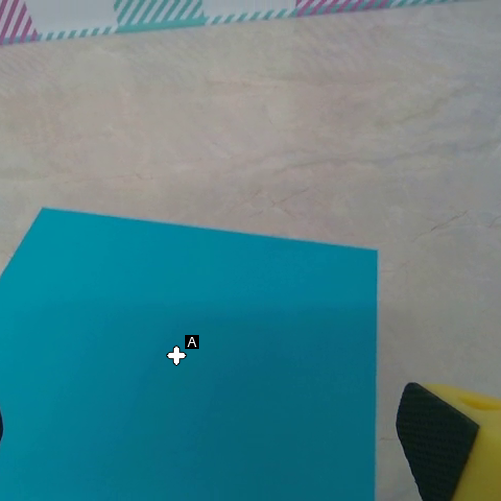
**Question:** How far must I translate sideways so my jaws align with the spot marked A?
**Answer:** Left: 0.9 cm.

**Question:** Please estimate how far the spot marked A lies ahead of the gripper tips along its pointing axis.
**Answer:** 7.9 cm.

